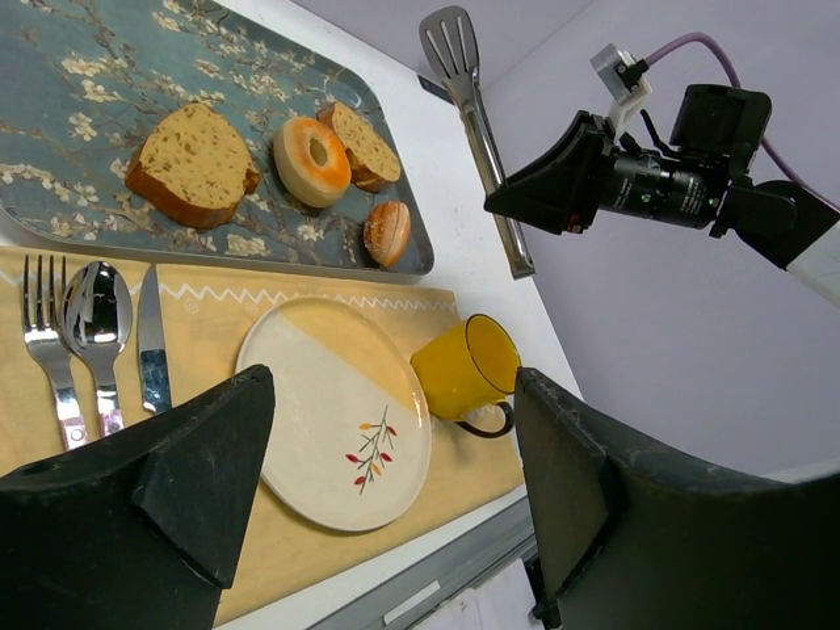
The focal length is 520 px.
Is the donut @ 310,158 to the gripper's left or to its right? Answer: left
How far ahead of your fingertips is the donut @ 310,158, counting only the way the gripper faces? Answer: 356 millimeters
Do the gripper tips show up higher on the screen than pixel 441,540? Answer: yes
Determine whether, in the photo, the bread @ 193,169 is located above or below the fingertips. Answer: above
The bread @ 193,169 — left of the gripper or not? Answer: yes
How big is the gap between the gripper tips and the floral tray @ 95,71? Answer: 419 millimeters
